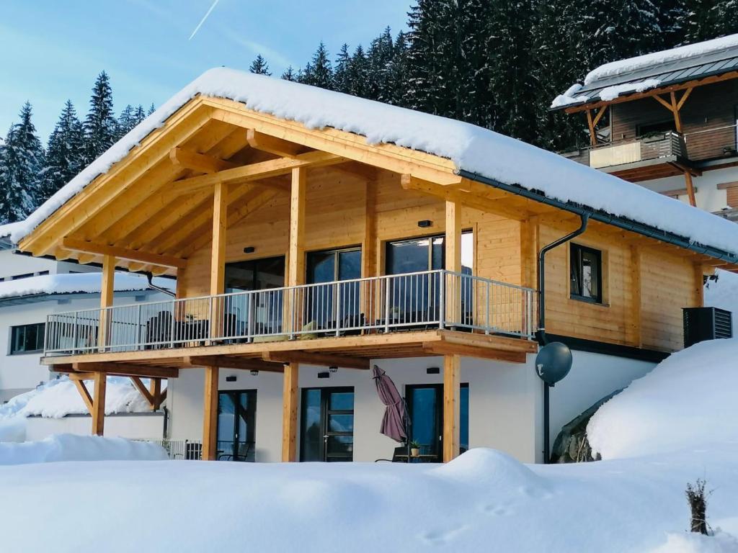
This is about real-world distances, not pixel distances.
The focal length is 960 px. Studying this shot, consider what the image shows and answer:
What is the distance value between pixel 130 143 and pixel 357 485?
11476mm

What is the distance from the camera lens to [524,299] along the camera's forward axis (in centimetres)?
1465

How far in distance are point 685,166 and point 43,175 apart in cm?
4262

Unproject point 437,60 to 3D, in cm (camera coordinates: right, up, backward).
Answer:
(348, 1107, -4922)

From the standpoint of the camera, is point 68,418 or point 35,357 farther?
point 35,357

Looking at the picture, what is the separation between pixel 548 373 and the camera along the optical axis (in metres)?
14.0

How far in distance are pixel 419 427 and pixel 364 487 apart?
28.5 ft

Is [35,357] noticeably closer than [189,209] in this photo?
No

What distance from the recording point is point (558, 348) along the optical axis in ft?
46.0

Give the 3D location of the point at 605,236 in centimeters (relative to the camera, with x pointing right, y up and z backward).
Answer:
(407, 69, -1659)

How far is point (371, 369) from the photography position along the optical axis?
1628 centimetres

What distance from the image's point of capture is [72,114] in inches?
2640

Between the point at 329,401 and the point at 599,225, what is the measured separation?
18.4 ft

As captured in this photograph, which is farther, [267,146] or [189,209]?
[189,209]

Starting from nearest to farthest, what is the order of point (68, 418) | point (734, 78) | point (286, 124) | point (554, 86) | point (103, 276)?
point (286, 124) < point (103, 276) < point (68, 418) < point (734, 78) < point (554, 86)

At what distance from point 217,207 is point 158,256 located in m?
3.75

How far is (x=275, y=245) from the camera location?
1873cm

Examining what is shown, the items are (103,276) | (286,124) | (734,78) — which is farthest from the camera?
(734,78)

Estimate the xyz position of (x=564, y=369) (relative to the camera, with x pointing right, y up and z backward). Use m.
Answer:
(2.83, -1.35, -13.91)

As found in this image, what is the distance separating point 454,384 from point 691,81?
71.9 feet

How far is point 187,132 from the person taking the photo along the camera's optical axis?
1666 cm

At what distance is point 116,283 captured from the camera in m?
33.7

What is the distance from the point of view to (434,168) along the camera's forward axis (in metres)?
12.9
